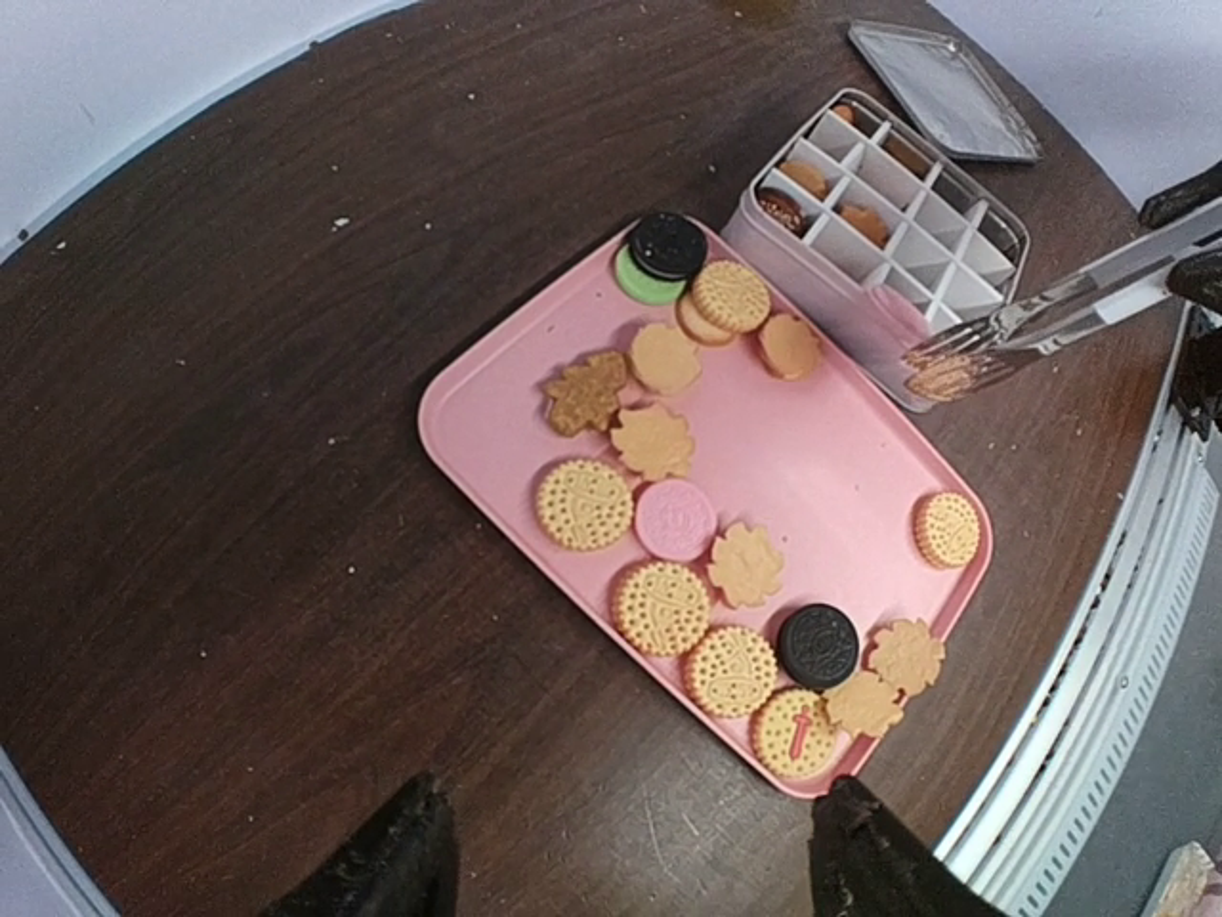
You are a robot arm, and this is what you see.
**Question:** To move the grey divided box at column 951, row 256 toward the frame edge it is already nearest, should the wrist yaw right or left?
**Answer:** left

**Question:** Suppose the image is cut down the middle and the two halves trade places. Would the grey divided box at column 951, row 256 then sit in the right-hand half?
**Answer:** no

